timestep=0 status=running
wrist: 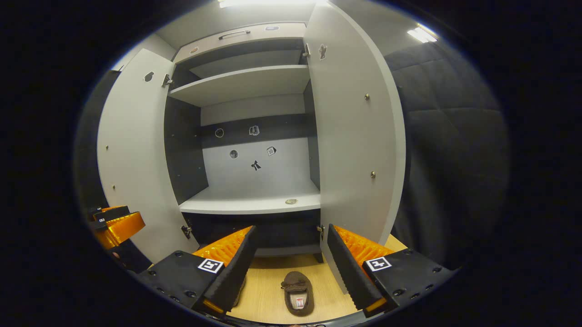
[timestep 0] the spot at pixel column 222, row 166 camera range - 61.2 cm
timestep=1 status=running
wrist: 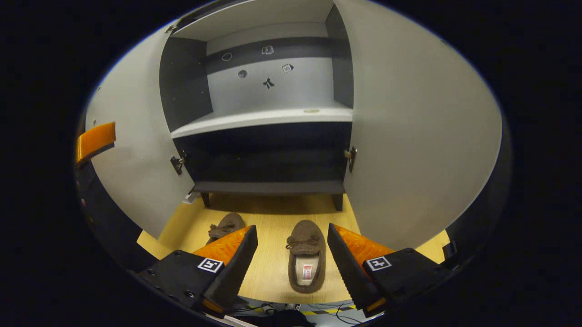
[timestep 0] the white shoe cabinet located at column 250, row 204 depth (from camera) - 38.8 cm
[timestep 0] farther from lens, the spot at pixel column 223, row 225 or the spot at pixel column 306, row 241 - the spot at pixel column 223, row 225
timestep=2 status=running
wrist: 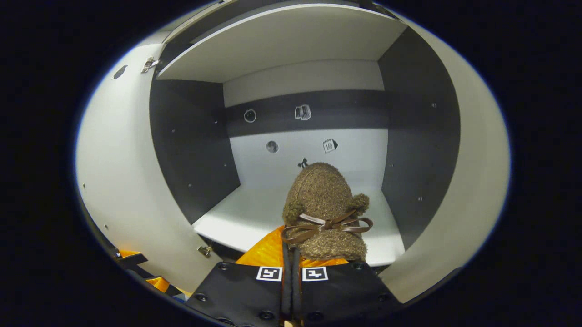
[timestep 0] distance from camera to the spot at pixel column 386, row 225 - 12.6 cm
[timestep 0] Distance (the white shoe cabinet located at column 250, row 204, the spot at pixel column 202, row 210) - 15.2 cm
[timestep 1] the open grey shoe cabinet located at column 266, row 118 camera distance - 24.7 cm
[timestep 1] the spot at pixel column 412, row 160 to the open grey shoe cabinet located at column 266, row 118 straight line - 23.7 cm
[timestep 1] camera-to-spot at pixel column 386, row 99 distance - 13.9 cm
